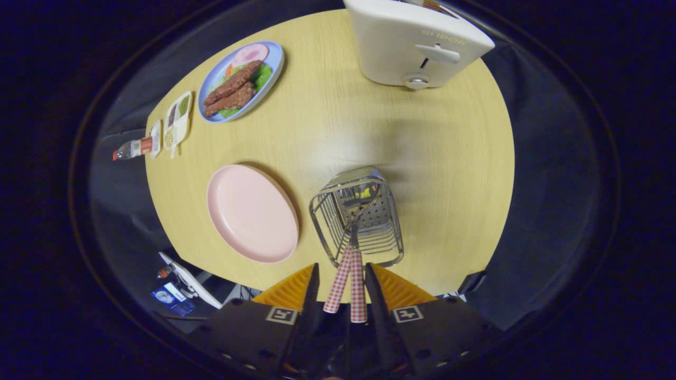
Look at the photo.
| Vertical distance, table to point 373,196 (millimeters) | 16 |
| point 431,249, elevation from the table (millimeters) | 0 |
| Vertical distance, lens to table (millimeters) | 238 |
